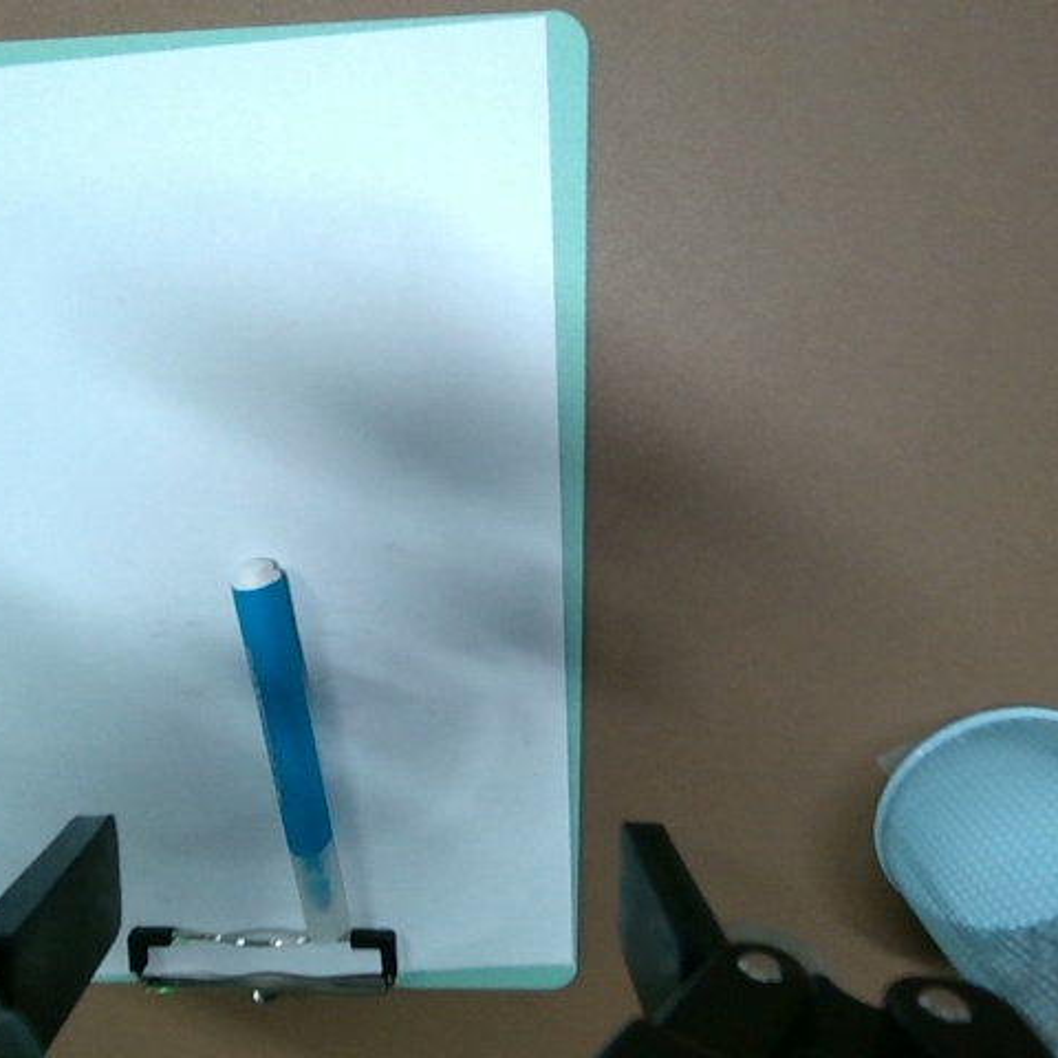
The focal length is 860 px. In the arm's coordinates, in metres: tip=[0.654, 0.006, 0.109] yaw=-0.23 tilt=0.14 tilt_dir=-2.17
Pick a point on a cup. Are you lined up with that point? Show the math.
Cup: pixel (1032, 805)
Spot straight below the gripper: (412, 637)
Error right in the image ~ 0.197 m
Error up in the image ~ -0.055 m
Image right, in the arm's axes = (cos(yaw), sin(yaw)) = (cos(-0.23), sin(-0.23)) = (0.974, -0.228)
Image up, in the arm's axes = (-sin(yaw), cos(yaw)) = (0.228, 0.974)
Move = error right * image right + error up * image up = 0.197 * (0.974, -0.228) + (-0.055) * (0.228, 0.974) = (0.179, -0.098) m
Goal = tip + move = (0.654, 0.006) + (0.179, -0.098) = (0.833, -0.092) m
Length of the move = sqrt(0.179**2 + (-0.098)**2) = 0.204 m
Lined up (within 0.02 m)? 0.204 >= 0.02, so no
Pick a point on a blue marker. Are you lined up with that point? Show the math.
Blue marker: pixel (258, 585)
Spot straight below the gripper: (412, 637)
Error right in the image ~ -0.045 m
Error up in the image ~ 0.020 m
Image right, in the arm's axes = (cos(yaw), sin(yaw)) = (cos(-0.23), sin(-0.23)) = (0.974, -0.228)
Image up, in the arm's axes = (-sin(yaw), cos(yaw)) = (0.228, 0.974)
Move = error right * image right + error up * image up = -0.045 * (0.974, -0.228) + 0.020 * (0.228, 0.974) = (-0.039, 0.030) m
Goal = tip + move = (0.654, 0.006) + (-0.039, 0.030) = (0.615, 0.036) m
Length of the move = sqrt((-0.039)**2 + 0.030**2) = 0.049 m
Lined up (within 0.02 m)? 0.049 >= 0.02, so no
